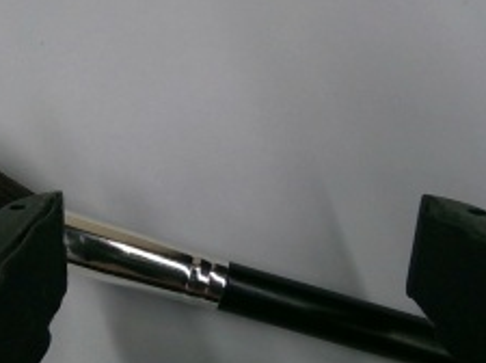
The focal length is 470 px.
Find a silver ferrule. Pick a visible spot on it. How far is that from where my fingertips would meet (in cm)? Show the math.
Where the fingertips would meet: at (228, 210), depth ≈ 11.2 cm
Silver ferrule: at (126, 260), depth ≈ 11.2 cm
Ahead = object depth - fingertip depth = 11.2 - 11.2 = 0.0 cm
Right of the fingertips ≈ -2.4 cm
Down from the fingertips ≈ 1.2 cm
Distance = sqrt(ahead^2 + right^2 + down^2) = sqrt(0.0^2 + (-2.4)^2 + 1.2^2) = 2.7 cm
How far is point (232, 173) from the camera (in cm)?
12.5
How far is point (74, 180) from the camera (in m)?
0.123
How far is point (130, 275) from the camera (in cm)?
11.2
